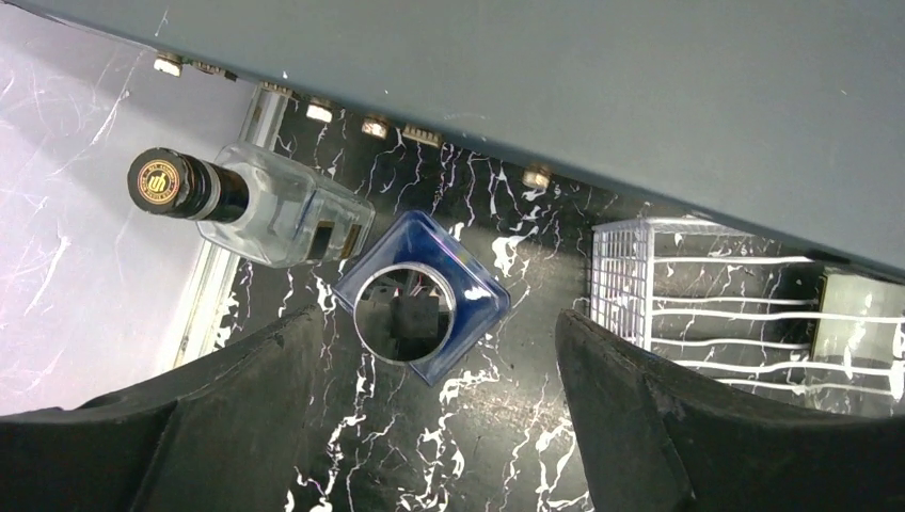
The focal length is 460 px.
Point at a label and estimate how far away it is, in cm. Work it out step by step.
Location: (158, 176)
Endpoints: (158, 160), (158, 204)
Apparent size = 204 - 160 = 44 px
True size ≈ 1.8 cm
Depth = focal length · true size / apparent size = 460 · 1.8 / 44 = 18.8 cm
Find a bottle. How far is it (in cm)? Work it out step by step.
Location: (274, 212)
Endpoints: (227, 248), (271, 152)
Apparent size = √((271 - 227)² + (248 - 152)²) = 106 px
True size ≈ 6.2 cm
Depth = focal length · true size / apparent size = 460 · 6.2 / 106 = 26.9 cm
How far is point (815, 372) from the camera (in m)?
0.443
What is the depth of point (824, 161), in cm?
15.1
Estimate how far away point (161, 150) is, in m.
0.191
